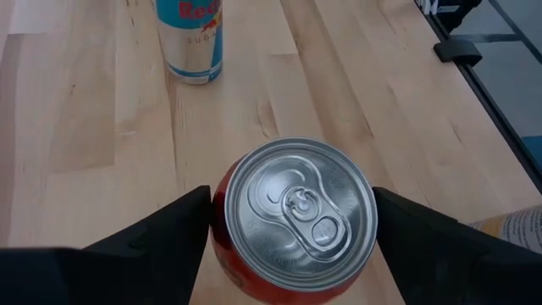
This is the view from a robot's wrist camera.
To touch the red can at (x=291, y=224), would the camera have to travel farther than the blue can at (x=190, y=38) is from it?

No.

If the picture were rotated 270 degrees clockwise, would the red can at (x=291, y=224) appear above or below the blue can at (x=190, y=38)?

Above.

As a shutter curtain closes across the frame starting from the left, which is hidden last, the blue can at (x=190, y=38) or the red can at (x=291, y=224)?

The red can.

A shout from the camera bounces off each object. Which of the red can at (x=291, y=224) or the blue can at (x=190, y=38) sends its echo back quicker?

The red can.

